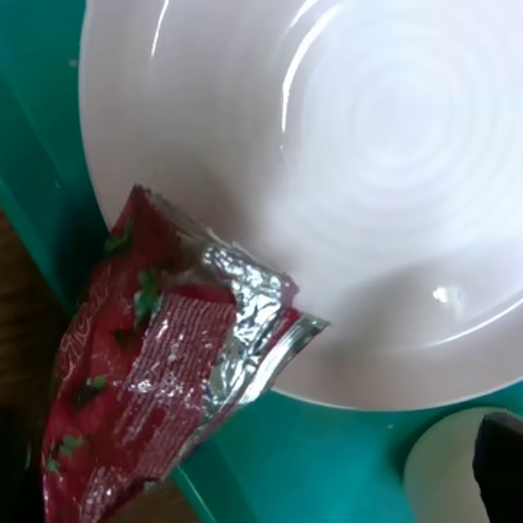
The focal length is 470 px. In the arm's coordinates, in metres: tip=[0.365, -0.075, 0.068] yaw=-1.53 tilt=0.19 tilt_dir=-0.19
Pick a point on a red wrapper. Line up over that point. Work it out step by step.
Red wrapper: pixel (188, 331)
Where the gripper would land: (244, 359)
Offset right in the picture ~ -0.014 m
Offset up in the picture ~ 0.010 m
Picture right, in the arm's axes = (cos(yaw), sin(yaw)) = (cos(-1.53), sin(-1.53)) = (0.041, -0.999)
Picture up, in the arm's axes = (-sin(yaw), cos(yaw)) = (0.999, 0.041)
Move = offset right * picture right + offset up * picture up = -0.014 * (0.041, -0.999) + 0.010 * (0.999, 0.041) = (0.009, 0.014) m
New position = tip + move = (0.365, -0.075) + (0.009, 0.014) = (0.374, -0.061) m
Distance to move = sqrt(0.009**2 + 0.014**2) = 0.017 m
Lined up before moving (within 0.02 m)? 0.017 < 0.02, so yes
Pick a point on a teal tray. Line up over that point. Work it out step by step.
Teal tray: pixel (301, 462)
Where the gripper would land: (244, 359)
Offset right in the picture ~ 0.025 m
Offset up in the picture ~ -0.069 m
Picture right, in the arm's axes = (cos(yaw), sin(yaw)) = (cos(-1.53), sin(-1.53)) = (0.041, -0.999)
Picture up, in the arm's axes = (-sin(yaw), cos(yaw)) = (0.999, 0.041)
Move = offset right * picture right + offset up * picture up = 0.025 * (0.041, -0.999) + (-0.069) * (0.999, 0.041) = (-0.068, -0.028) m
New position = tip + move = (0.365, -0.075) + (-0.068, -0.028) = (0.297, -0.103) m
Distance to move = sqrt((-0.068)**2 + (-0.028)**2) = 0.074 m
Lined up before moving (within 0.02 m)? 0.074 >= 0.02, so no
